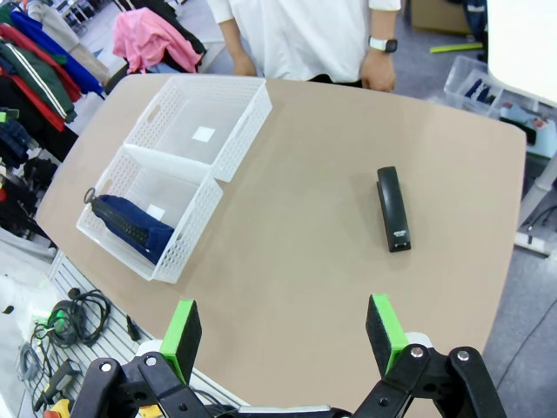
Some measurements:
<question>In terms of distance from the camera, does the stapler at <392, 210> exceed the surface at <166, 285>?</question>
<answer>Nope</answer>
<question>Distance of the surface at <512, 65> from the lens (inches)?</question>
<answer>It's roughly 19.4 in from the lens.</answer>
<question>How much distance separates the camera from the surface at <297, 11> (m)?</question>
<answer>Looks like 0.611 m.</answer>
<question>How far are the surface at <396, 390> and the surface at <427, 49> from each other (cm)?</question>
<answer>Best guess: 224.6 cm.</answer>
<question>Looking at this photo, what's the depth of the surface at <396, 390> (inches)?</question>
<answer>The camera is 3.0 in from the surface at <396, 390>.</answer>
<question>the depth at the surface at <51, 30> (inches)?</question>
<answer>About 83.7 in.</answer>
